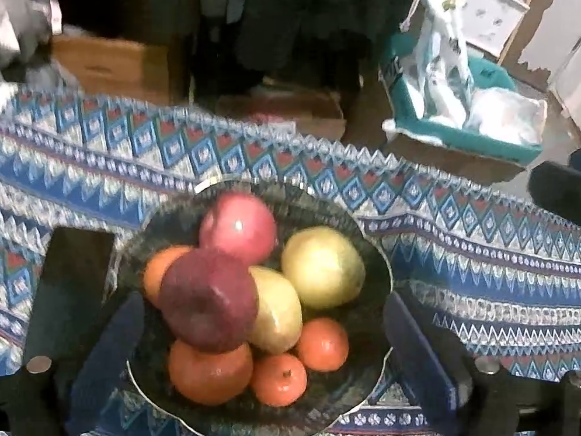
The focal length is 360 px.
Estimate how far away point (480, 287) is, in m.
0.362
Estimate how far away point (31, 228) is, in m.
0.323
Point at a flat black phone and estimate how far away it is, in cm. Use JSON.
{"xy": [72, 291], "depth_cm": 29.3}
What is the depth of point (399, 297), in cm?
10.3
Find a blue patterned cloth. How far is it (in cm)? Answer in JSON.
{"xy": [498, 267], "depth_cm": 38.4}
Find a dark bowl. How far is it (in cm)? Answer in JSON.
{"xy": [372, 267], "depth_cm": 30.9}
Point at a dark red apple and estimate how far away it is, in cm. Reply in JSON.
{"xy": [209, 300], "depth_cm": 21.3}
